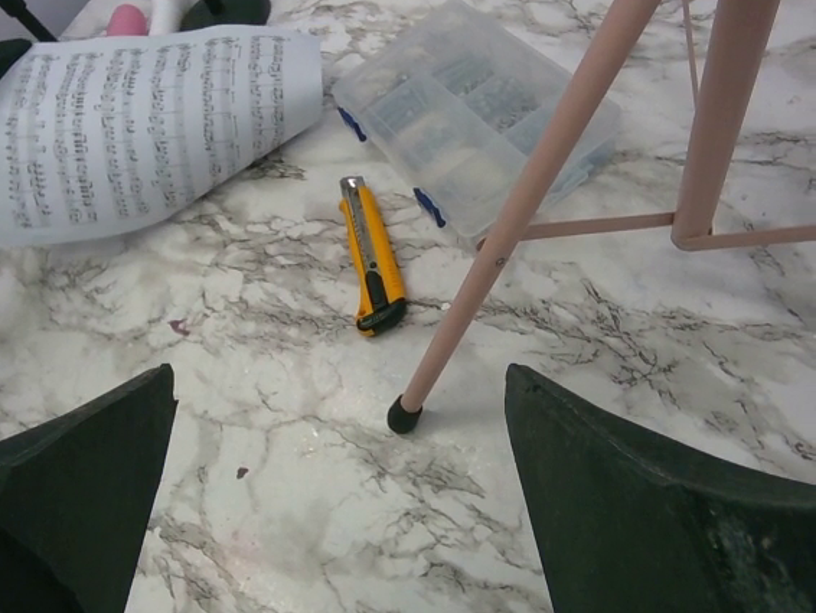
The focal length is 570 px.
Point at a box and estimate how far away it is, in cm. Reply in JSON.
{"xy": [485, 113], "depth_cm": 41.5}
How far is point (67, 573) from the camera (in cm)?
9.5
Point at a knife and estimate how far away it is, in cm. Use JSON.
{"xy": [374, 251], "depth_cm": 42.7}
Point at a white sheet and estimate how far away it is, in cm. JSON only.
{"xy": [146, 121], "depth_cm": 48.4}
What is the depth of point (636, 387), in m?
0.34
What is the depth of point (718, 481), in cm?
7.2
